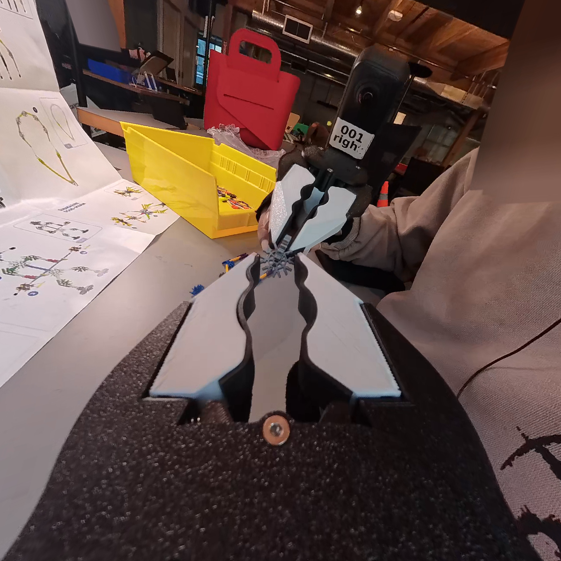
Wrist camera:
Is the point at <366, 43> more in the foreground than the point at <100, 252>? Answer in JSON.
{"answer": false}
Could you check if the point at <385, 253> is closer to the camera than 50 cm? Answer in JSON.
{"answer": true}
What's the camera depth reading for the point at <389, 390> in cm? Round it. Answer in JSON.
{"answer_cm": 6}
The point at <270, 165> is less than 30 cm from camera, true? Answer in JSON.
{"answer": false}
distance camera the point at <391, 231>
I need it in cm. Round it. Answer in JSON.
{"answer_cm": 38}
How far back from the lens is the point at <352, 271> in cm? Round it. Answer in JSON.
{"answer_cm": 41}
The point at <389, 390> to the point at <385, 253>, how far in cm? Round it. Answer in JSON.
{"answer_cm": 36}
